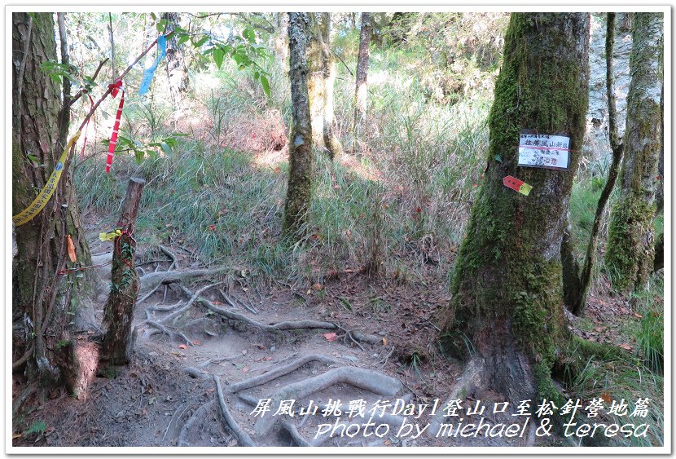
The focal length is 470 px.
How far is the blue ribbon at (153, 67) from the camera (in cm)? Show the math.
Endpoints: (166, 35), (140, 96)
Real size ≈ 35.2 cm
Size in the image = √((166 − 140)² + (96 − 35)²) = 66 px
Depth = focal length × real size ÷ size in the image = 470 × 35.2 ÷ 66 = 250.7 cm
